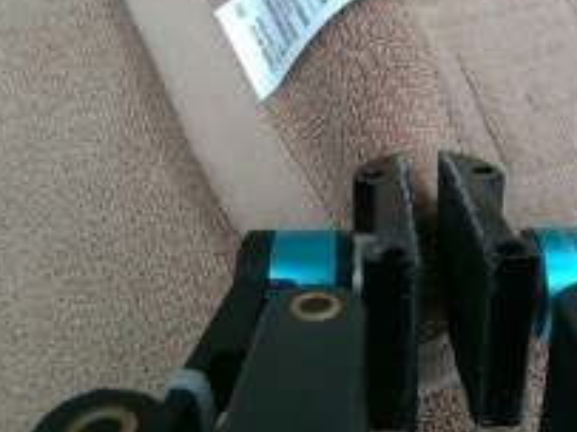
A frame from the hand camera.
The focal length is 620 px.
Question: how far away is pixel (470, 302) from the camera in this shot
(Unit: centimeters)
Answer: Roughly 8.3 centimeters from the viewpoint.

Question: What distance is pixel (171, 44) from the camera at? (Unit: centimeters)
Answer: About 14.4 centimeters.

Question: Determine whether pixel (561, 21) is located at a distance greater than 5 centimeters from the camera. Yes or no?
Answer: yes

